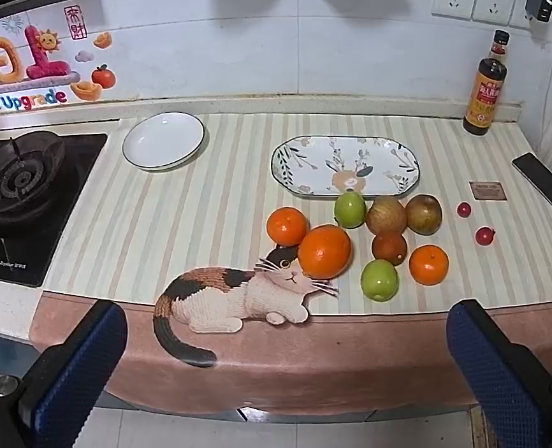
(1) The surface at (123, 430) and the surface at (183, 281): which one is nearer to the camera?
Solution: The surface at (183, 281).
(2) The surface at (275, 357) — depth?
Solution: About 519 millimetres.
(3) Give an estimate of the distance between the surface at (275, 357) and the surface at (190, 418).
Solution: About 820 millimetres.
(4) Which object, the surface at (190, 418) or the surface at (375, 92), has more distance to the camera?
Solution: The surface at (190, 418).
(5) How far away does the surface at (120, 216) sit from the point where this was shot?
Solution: About 683 millimetres.
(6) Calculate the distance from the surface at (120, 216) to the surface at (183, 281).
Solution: About 192 millimetres.
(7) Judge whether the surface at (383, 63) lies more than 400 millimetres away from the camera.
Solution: Yep.
